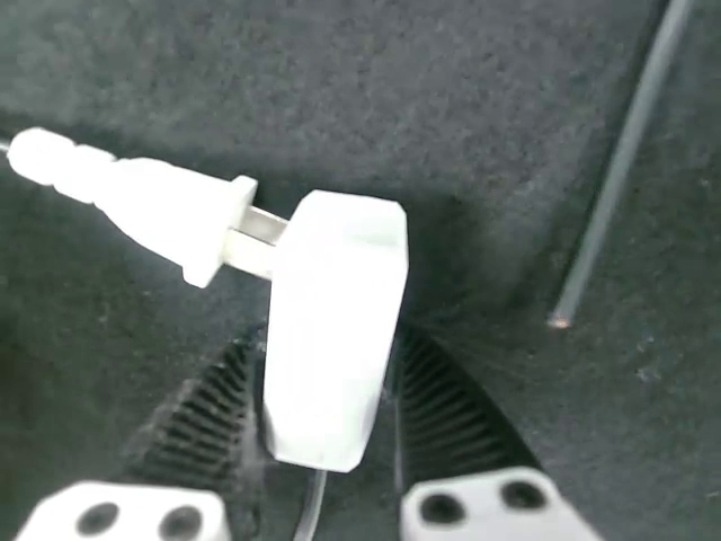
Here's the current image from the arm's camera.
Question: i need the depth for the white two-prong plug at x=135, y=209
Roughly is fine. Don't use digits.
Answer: eleven centimetres

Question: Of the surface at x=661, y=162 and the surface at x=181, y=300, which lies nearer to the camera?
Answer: the surface at x=661, y=162

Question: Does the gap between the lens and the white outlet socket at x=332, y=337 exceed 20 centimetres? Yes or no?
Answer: no

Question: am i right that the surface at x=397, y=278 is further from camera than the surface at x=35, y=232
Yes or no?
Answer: no

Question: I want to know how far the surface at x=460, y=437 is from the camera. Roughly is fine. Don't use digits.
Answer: nine centimetres

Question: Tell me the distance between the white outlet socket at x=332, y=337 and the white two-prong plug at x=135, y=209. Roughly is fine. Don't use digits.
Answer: five centimetres

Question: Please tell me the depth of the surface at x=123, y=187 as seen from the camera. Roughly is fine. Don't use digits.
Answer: eleven centimetres

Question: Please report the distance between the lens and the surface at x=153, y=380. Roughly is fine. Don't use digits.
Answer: fifteen centimetres

